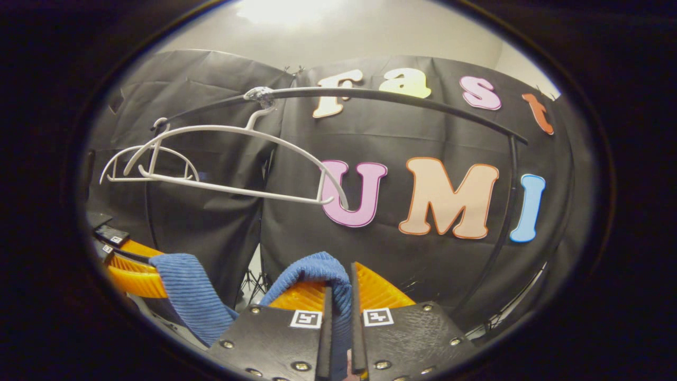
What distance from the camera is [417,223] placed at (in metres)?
0.541

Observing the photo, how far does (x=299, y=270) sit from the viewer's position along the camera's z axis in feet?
0.347

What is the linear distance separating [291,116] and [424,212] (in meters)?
0.872

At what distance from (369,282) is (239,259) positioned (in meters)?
0.913

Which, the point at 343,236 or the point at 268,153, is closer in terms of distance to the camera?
the point at 343,236

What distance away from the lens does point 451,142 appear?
478mm

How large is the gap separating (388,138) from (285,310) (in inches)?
25.60

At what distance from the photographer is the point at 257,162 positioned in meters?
0.796

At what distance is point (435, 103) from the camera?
0.180 meters

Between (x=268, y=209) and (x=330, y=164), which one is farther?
(x=268, y=209)

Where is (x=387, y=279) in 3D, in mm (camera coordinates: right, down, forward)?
(195, 389, 578)

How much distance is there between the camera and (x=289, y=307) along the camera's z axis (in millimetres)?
74

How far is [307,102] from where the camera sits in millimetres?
803

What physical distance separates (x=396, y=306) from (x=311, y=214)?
69.4 cm

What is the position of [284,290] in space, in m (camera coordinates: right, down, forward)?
(-0.039, 0.077, 0.095)

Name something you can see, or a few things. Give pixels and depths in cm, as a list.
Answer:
- blue cloth [317,272]: 10.7 cm
- rail [402,98]: 18.7 cm

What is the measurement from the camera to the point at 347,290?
0.103 m

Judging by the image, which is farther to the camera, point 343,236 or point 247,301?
point 247,301
